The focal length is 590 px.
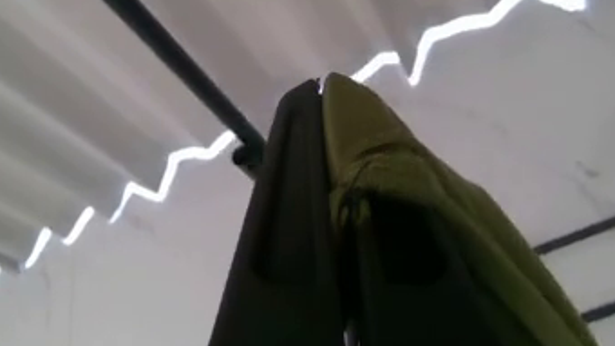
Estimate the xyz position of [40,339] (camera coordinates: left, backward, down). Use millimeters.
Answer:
(754, -1646, 469)

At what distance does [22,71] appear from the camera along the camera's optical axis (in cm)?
129.6

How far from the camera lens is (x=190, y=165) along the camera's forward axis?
5.603ft

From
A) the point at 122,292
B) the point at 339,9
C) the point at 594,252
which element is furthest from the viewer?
the point at 122,292

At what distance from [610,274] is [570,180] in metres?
0.20

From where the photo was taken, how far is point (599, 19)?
133.6 centimetres

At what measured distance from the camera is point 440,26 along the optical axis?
1.48 m

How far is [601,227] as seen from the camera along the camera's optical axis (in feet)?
3.76

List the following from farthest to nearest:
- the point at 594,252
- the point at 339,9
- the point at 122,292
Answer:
the point at 122,292, the point at 339,9, the point at 594,252

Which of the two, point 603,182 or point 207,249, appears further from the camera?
point 207,249

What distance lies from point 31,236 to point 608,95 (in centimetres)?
161.3

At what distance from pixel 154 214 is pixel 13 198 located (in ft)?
1.31

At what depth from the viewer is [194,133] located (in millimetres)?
1618

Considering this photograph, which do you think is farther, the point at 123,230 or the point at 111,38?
the point at 123,230

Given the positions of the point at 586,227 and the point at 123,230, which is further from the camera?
the point at 123,230

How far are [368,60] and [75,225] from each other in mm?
1016

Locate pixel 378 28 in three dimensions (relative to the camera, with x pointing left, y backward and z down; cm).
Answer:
(-17.1, -138.1, -34.7)

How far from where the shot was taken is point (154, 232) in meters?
1.64

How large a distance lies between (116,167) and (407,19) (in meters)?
0.88

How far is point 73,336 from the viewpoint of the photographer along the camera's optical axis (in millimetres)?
1602

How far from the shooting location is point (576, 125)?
49.47 inches

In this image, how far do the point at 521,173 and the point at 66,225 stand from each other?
1298 millimetres

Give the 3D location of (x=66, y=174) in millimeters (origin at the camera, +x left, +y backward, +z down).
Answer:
(671, -1589, 5)
